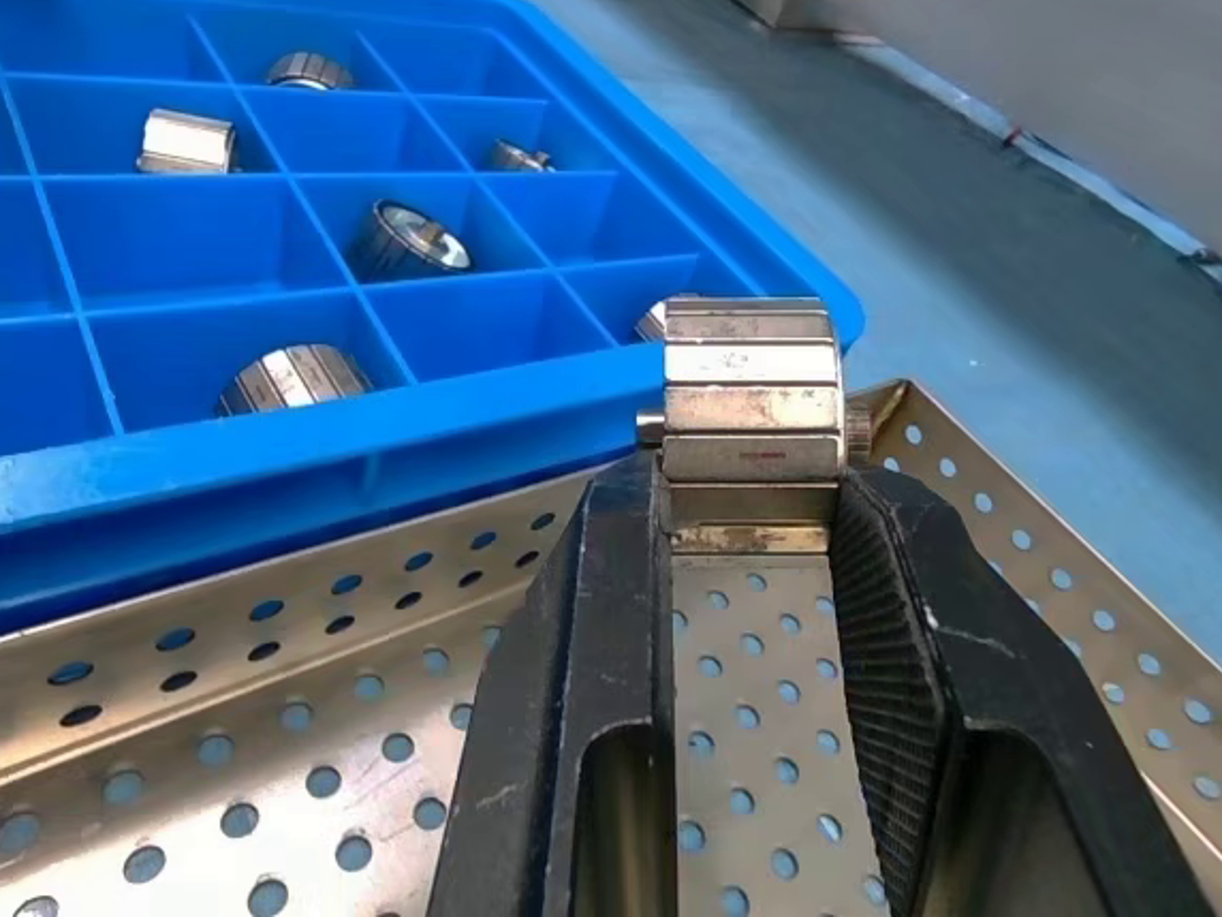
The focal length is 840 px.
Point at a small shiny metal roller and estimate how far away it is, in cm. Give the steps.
Pixel: (308, 372)
Edges: (225, 390), (355, 364)
Span in pixels = √((355 − 225)² + (390 − 364)²) = 133 px
Real span ≈ 2.6 cm
Depth = focal length × real span ÷ span in pixels = 840 × 2.6 ÷ 133 = 16.4 cm
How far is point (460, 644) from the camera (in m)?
0.181
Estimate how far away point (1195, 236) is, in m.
0.513
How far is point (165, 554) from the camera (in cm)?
13.9
